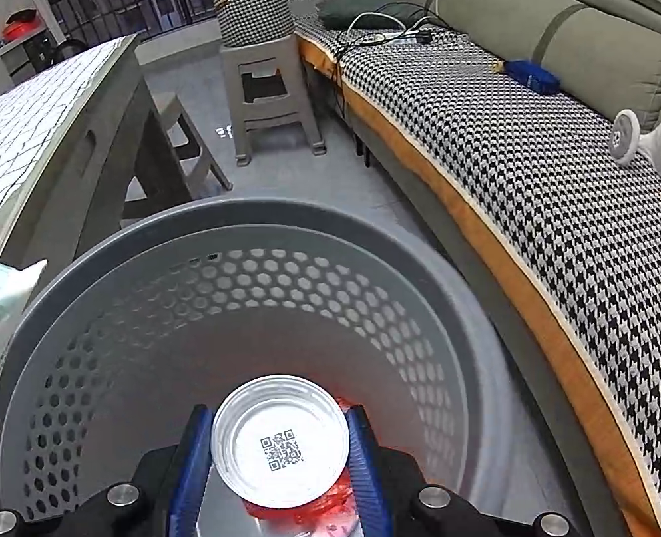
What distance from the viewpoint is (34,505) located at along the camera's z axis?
0.150 meters

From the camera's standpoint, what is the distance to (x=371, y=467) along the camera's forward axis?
0.086m

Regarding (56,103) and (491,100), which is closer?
(56,103)

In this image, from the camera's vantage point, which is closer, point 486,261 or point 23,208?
point 23,208

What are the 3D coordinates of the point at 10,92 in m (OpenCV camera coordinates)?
(-0.813, -0.514, 0.768)

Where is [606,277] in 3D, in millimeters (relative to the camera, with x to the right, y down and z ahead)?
(397, -3, 490)

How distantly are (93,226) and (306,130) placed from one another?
1302 mm

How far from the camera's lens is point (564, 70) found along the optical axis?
36.75 inches

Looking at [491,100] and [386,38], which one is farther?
[386,38]

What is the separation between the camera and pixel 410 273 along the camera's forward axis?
19.8 centimetres

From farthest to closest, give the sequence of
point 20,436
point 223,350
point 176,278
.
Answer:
point 223,350 > point 176,278 > point 20,436

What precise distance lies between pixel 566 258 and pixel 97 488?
2.037ft

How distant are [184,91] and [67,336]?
265.6 cm

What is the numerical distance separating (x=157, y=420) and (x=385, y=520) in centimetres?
27.8

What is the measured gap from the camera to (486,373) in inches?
5.66

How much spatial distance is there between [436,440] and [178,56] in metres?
3.960

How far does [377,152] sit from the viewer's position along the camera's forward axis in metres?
1.276

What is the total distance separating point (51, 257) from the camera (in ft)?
0.968

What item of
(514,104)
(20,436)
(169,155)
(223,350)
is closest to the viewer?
(20,436)

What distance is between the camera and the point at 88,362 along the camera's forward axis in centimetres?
23.2

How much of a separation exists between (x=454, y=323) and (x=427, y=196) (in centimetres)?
84.2

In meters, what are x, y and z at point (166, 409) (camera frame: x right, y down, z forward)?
(-0.131, 0.112, 0.297)

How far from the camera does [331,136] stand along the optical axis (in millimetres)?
1709
